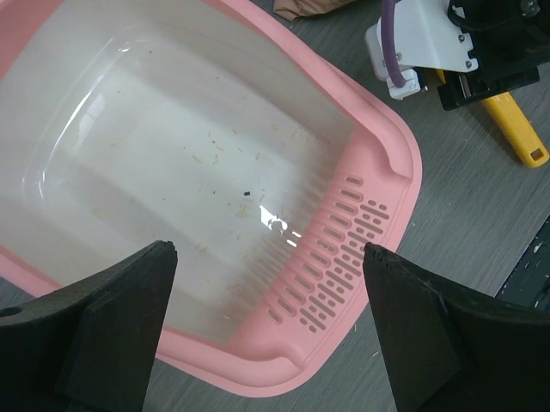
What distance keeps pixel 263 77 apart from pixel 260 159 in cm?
8.5

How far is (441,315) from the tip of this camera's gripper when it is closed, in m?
0.081

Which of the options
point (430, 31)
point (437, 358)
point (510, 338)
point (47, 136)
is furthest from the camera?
point (47, 136)

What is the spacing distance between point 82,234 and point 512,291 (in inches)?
19.06

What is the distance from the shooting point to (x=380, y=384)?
14.65 inches

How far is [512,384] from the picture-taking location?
0.061 metres

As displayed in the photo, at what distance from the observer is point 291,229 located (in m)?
0.366

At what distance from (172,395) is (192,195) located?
21.3cm

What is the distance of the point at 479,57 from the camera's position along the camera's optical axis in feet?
0.820

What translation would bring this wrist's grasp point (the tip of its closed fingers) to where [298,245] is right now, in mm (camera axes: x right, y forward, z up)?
(23, 147, -14)

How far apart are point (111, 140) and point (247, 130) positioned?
0.475 feet

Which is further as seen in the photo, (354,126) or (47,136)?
(47,136)

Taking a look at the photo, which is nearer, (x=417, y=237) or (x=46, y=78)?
(x=46, y=78)

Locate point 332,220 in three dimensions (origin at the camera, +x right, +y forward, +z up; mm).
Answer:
(48, 288, -11)

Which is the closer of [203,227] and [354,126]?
[354,126]

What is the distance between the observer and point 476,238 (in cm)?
38.6

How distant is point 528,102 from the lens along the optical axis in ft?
1.300

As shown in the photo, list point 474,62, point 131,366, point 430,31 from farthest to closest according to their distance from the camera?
point 474,62, point 430,31, point 131,366

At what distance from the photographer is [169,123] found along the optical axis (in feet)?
1.183

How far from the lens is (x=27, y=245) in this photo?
31.4cm

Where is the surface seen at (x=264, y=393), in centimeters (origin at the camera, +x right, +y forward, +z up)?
(-0.9, 27.5, -15.2)

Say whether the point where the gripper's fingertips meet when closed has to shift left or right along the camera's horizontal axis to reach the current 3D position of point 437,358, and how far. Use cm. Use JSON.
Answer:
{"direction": "right", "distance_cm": 4.3}

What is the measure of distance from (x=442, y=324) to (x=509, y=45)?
254 millimetres

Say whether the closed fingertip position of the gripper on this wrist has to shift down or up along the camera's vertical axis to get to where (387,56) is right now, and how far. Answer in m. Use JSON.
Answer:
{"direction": "up", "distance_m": 0.123}

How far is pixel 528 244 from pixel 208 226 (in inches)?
14.59

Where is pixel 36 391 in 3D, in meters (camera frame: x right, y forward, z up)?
(-0.047, 0.065, -0.036)

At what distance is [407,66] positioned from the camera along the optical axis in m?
0.236
